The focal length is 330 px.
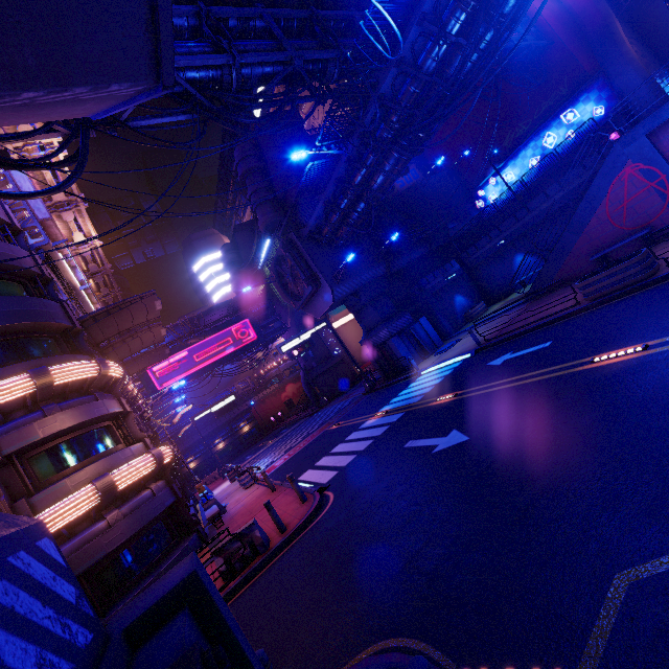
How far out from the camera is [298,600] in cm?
689

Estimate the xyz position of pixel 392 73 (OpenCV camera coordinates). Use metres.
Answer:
(2.41, -10.84, 13.91)

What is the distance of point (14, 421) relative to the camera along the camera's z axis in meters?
12.0

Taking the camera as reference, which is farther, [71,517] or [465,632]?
[71,517]

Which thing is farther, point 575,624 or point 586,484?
point 586,484

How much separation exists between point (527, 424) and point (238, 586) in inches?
336

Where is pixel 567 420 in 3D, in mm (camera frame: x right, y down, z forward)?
(4788, 1775, 6887)

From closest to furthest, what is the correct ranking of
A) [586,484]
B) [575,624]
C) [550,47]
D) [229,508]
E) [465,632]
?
[575,624], [465,632], [586,484], [229,508], [550,47]

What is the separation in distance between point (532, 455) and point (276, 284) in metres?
25.8

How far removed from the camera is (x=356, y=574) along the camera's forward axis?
6.48 m

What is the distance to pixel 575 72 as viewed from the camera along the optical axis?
79.8ft

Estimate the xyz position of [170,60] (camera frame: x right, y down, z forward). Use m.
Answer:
(-1.87, -3.14, 3.83)

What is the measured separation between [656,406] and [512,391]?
4.35 meters

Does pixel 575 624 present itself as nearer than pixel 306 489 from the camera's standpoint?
Yes

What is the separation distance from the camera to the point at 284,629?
629 centimetres

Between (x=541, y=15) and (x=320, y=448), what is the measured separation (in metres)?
34.1

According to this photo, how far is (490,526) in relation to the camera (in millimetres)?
5477

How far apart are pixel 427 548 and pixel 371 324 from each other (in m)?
21.4

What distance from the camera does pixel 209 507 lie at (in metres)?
18.2

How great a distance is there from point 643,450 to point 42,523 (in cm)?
720

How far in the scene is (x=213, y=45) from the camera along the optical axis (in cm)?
1155

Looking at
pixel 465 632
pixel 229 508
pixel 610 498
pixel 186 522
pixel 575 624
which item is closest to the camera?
pixel 575 624

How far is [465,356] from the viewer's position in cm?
1778
